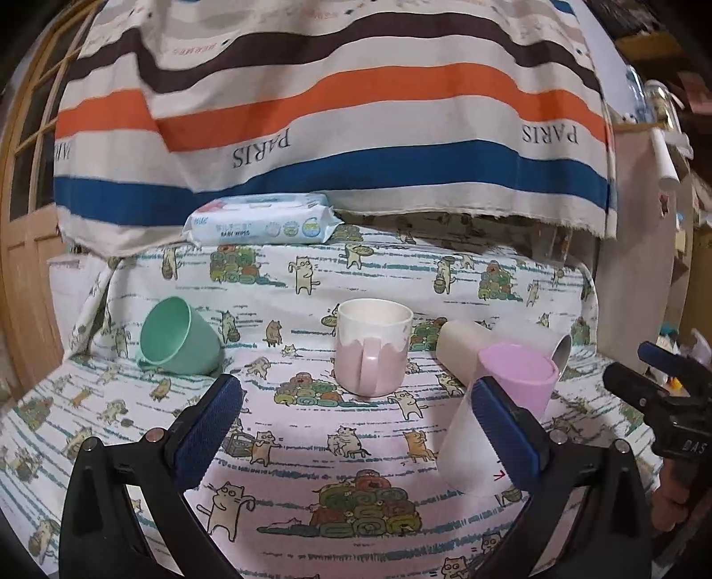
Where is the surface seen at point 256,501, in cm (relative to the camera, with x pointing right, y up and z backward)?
(-7.0, -14.6, -14.7)

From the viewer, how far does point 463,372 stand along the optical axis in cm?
30.5

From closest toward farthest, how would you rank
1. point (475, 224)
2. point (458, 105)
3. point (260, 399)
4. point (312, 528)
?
1. point (312, 528)
2. point (260, 399)
3. point (458, 105)
4. point (475, 224)

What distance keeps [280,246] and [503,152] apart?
349 mm

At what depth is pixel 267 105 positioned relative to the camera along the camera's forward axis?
0.35m

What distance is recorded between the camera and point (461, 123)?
318 mm

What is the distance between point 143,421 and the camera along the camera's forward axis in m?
0.19

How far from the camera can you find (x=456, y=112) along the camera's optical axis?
31.7cm

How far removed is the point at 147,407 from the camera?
214 millimetres

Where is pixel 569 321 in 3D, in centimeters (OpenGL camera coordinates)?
(46.1, -5.1, -45.3)

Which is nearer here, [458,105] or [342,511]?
[342,511]

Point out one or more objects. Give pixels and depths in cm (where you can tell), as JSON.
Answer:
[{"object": "green cup", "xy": [178, 336]}, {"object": "hanging striped cloth", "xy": [334, 112], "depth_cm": 34.6}, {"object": "wooden door", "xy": [22, 223]}, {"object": "cat-print cloth", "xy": [312, 446], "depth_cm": 21.3}, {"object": "pink-and-white mug", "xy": [373, 348], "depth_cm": 25.3}]

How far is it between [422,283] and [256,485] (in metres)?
0.32

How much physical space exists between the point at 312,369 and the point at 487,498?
25.0cm

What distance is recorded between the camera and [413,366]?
0.36 meters

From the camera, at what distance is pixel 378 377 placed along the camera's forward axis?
27.6 centimetres

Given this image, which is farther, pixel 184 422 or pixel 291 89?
pixel 291 89

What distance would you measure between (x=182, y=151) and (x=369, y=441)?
1.520ft
